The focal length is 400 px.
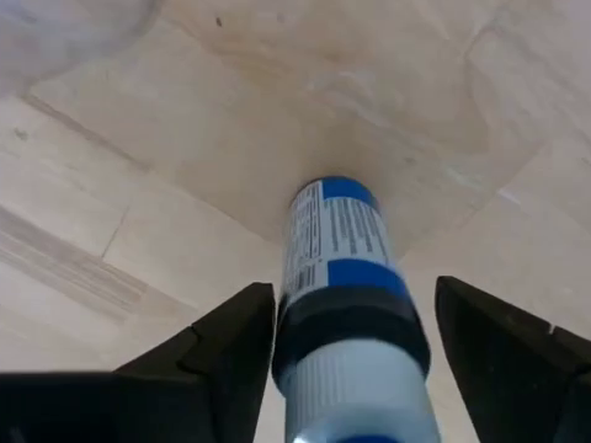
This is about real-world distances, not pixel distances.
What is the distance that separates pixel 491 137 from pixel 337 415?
0.12 meters

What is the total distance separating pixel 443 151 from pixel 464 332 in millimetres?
75

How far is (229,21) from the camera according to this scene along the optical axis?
12.4cm

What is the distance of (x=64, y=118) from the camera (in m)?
0.14

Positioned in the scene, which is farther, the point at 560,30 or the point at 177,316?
the point at 177,316

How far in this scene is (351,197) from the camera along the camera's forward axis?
12.7 cm

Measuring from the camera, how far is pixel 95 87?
13.5 centimetres

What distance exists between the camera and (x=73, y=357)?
188 millimetres

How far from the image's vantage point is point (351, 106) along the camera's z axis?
0.14 m

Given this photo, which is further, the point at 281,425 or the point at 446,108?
the point at 281,425

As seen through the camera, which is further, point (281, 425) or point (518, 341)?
point (281, 425)

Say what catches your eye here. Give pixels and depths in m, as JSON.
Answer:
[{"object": "blue-and-white label", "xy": [341, 266], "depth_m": 0.088}]

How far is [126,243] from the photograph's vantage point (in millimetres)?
161

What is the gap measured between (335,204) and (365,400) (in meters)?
0.07

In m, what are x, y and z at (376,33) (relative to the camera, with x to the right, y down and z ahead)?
(0.026, -0.059, 0.124)

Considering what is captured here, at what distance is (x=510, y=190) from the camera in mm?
146

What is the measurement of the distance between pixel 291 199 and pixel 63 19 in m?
0.09

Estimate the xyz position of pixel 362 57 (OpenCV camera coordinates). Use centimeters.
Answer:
(2.2, -5.3, 12.8)
